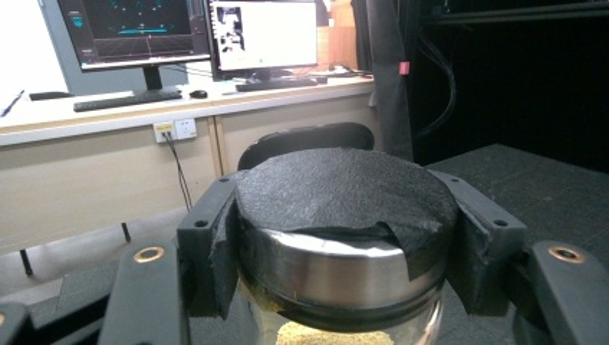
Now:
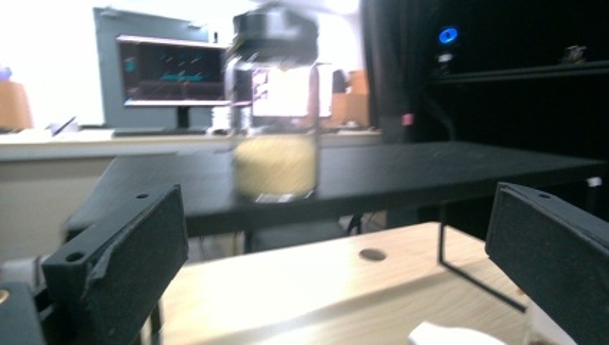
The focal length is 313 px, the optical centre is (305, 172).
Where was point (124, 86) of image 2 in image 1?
[75, 47]
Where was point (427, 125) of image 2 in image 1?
[425, 72]
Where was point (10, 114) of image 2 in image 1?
out of view
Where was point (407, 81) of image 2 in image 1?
[404, 23]
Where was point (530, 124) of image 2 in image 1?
[541, 71]
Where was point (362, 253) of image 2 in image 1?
hidden
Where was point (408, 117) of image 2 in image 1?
[405, 65]
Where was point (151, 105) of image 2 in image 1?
[113, 67]
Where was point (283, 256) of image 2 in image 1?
hidden
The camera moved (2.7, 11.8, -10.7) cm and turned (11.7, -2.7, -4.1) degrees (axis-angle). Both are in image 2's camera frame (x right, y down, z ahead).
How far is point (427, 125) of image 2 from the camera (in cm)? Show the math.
Same point in image 1: (425, 72)
Lens distortion: small
With the camera's turn undone = (425, 72) rotated by (-11.7, 2.7, 4.1) degrees = (442, 147)
Parallax in y = 147 - 125 = 22 px
Pixels from centre = 147 - 172 = -25 px
Depth = (focal length * move down - pixels from centre * move ahead) / parallax = (313 * 11.8 - (-25) * (-10.7)) / 22 = (3693.4 - 267.5) / 22 = 3425.9 / 22 = 155.7 cm
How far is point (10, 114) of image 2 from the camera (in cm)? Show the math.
Same point in image 1: out of view, so can't triangulate
Depth ≈ 332.4 cm
